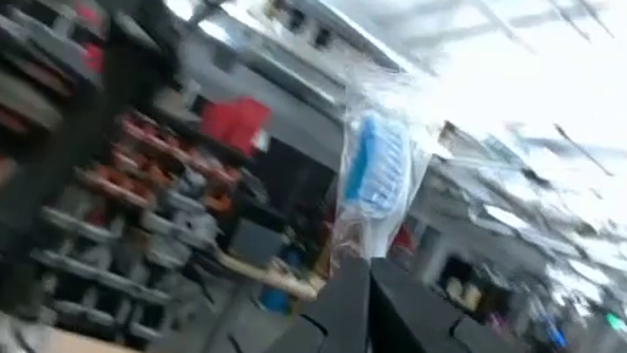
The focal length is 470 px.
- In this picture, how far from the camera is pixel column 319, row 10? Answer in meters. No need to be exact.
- Close to 4.07 m.
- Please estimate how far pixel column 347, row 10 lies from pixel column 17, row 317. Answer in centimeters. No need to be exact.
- About 389 cm apart.
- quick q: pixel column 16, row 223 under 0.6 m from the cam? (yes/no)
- yes
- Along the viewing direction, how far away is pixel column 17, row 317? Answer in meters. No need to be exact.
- I'd say 0.50 m.
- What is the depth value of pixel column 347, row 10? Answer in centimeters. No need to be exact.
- Approximately 400 cm.
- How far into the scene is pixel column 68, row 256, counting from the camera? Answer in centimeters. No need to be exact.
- Somewhere near 187 cm.
